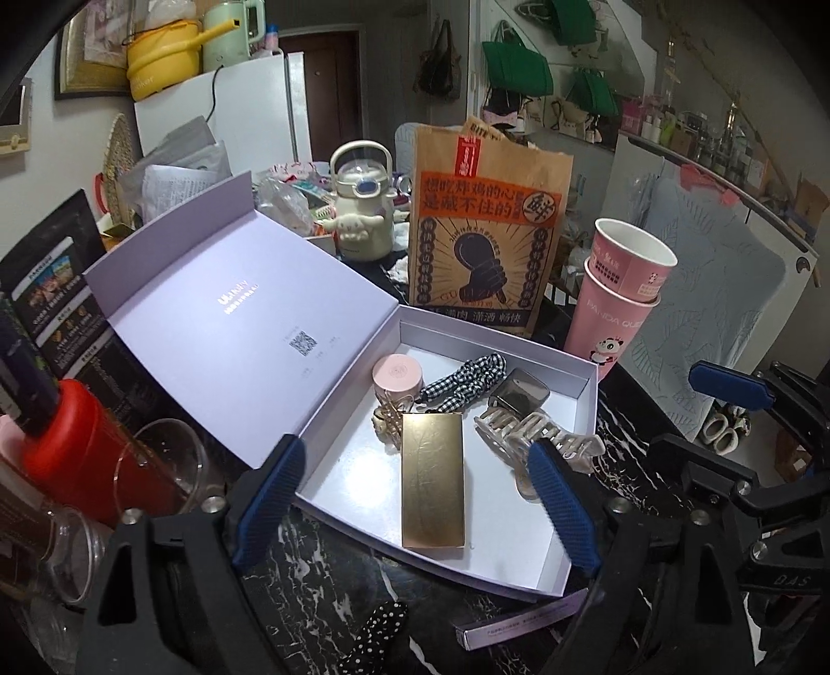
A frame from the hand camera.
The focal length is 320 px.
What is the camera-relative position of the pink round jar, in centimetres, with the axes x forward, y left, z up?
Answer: 31.9, 1.6, -2.4
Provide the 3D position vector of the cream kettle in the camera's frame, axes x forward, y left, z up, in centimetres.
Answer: 43.2, 7.8, 21.9
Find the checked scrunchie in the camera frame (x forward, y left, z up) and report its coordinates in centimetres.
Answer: 31.6, -4.9, -3.1
